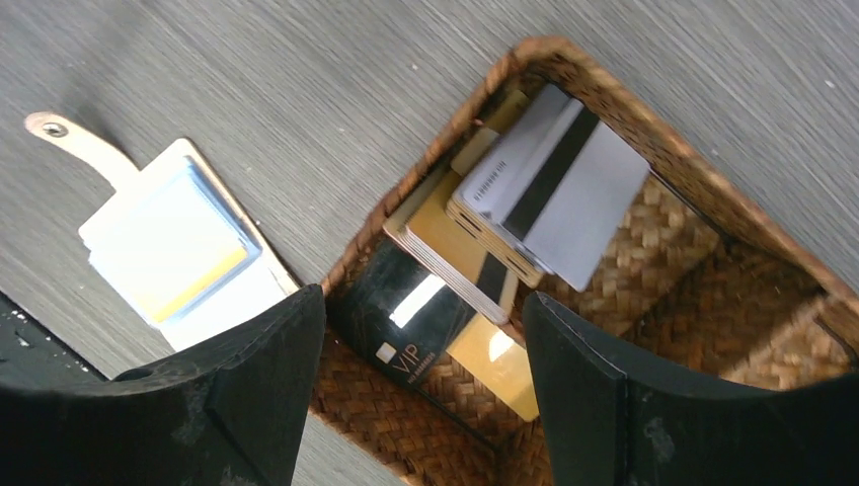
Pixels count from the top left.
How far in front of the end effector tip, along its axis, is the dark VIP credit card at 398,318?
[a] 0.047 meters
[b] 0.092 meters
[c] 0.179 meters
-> [a]
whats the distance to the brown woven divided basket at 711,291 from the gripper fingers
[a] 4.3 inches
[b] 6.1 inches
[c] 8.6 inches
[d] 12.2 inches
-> [b]
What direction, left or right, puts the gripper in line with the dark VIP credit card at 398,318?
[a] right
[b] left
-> [b]
